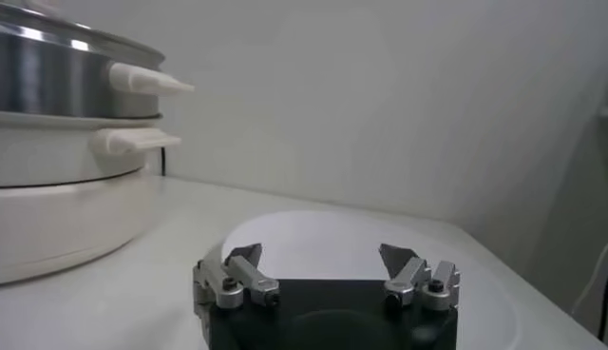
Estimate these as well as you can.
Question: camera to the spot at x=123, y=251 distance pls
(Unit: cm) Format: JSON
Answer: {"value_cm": 34.7}

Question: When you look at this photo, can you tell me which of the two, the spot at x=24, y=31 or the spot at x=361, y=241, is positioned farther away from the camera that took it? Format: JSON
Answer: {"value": "spot at x=361, y=241"}

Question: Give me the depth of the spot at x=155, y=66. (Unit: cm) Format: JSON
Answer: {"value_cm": 33.7}

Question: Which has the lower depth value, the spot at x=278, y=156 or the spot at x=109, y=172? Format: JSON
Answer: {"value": "spot at x=109, y=172"}

